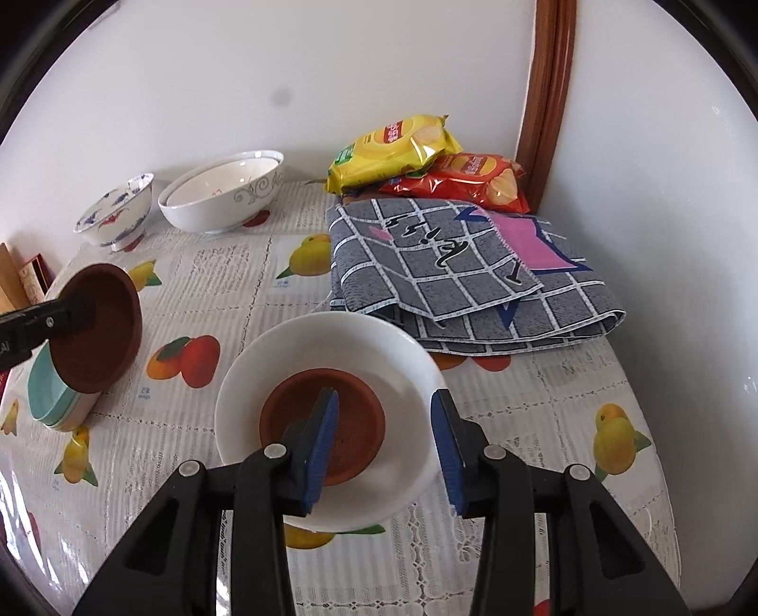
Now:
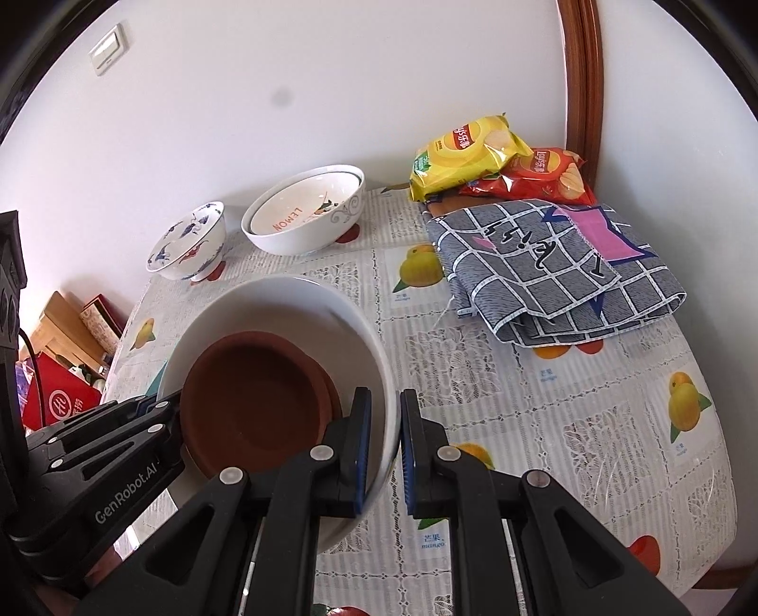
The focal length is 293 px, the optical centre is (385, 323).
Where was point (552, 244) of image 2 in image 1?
[463, 244]
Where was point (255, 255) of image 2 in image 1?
[169, 231]
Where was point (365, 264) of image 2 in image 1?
[260, 248]
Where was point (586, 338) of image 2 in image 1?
[487, 350]
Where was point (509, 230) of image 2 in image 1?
[414, 224]
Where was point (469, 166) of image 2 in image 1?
[391, 160]
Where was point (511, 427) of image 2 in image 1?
hidden
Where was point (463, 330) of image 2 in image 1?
hidden
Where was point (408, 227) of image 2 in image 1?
[316, 218]
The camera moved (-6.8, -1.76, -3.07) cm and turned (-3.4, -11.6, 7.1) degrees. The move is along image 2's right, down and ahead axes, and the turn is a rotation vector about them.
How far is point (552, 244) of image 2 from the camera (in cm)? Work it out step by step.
Match in image 1: (463, 244)
Lens distortion: too large to triangulate
Depth by eye ≈ 28.0 cm
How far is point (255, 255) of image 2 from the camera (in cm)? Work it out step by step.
Match in image 1: (169, 231)
Lens distortion: too large to triangulate
Depth by eye ≈ 44.3 cm
